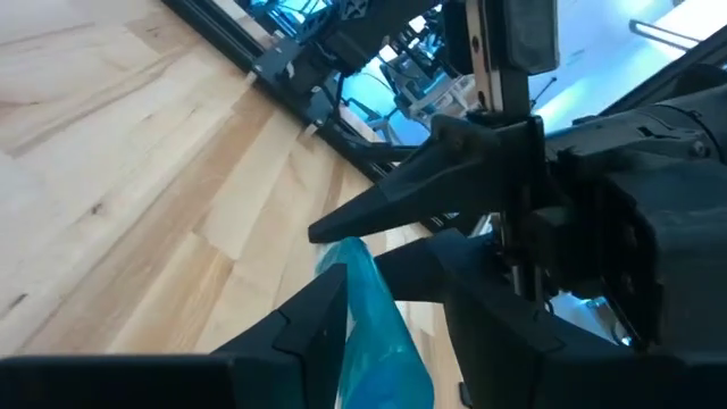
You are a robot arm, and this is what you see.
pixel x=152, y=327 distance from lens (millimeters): 232
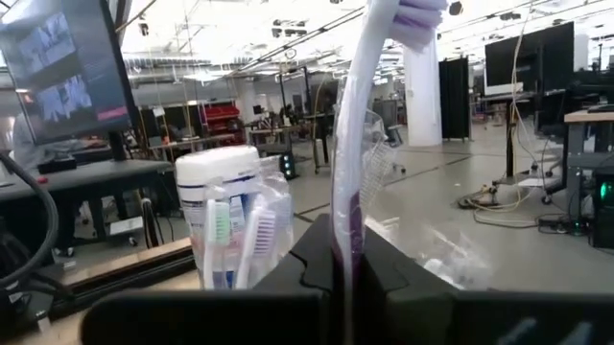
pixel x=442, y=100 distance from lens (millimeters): 5949
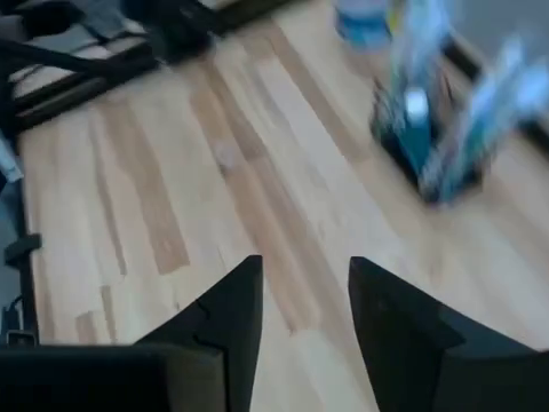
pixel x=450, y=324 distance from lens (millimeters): 66
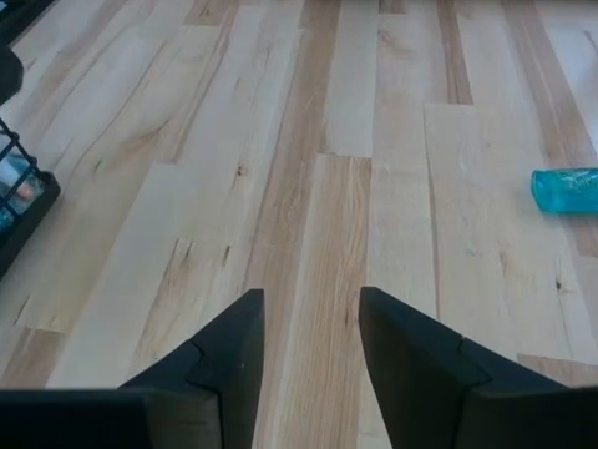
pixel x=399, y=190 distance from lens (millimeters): 309
